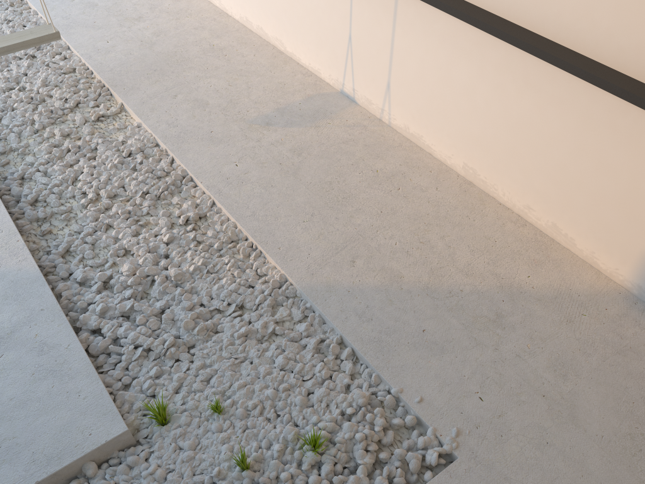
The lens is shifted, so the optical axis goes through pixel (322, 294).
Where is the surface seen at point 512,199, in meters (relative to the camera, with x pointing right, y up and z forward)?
(0.88, 0.44, 2.58)

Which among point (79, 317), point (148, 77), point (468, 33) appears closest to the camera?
point (79, 317)

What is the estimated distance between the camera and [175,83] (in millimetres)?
3374

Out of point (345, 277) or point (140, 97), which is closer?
point (345, 277)

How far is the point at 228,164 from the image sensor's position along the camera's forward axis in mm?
2853

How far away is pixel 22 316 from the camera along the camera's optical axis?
2.14 m

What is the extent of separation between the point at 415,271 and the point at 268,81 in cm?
173

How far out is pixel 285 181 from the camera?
2.76 m

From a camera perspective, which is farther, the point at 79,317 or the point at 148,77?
the point at 148,77

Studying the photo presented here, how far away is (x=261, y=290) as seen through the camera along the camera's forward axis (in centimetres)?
234

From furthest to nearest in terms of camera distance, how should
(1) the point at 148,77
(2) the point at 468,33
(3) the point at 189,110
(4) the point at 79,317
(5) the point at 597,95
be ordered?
(1) the point at 148,77 > (3) the point at 189,110 > (2) the point at 468,33 > (4) the point at 79,317 > (5) the point at 597,95

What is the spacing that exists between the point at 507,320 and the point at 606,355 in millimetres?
373

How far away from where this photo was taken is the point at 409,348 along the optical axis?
2.11 meters

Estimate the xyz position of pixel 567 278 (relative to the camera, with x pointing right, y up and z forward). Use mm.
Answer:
(1030, 69, 2335)

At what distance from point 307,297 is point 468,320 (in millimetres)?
652

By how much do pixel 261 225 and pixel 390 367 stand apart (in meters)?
0.94

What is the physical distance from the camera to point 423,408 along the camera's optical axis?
6.37ft

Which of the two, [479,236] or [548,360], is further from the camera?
[479,236]

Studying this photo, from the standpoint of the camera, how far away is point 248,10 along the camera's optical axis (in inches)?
147

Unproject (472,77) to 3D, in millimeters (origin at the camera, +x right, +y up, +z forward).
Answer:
(659, 950, 2439)

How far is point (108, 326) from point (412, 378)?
118cm

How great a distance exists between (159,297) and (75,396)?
1.79 ft

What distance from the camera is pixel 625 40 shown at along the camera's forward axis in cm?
182
